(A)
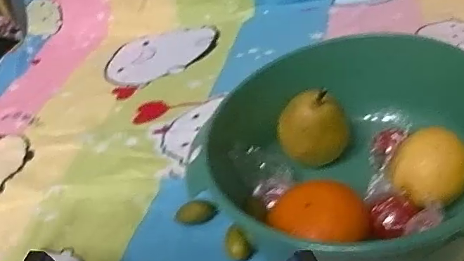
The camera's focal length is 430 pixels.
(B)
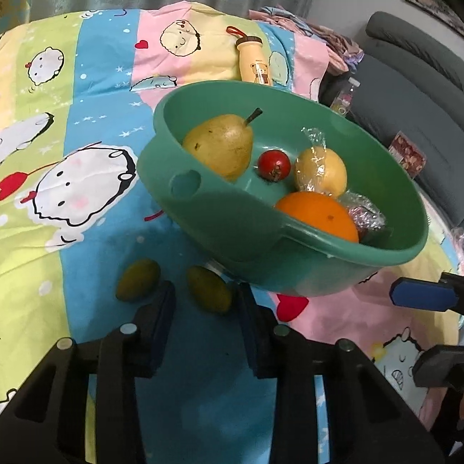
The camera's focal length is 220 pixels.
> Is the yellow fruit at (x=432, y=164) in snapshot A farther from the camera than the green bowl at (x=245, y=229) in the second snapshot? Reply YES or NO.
YES
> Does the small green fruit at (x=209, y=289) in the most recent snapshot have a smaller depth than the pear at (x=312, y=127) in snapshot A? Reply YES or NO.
YES
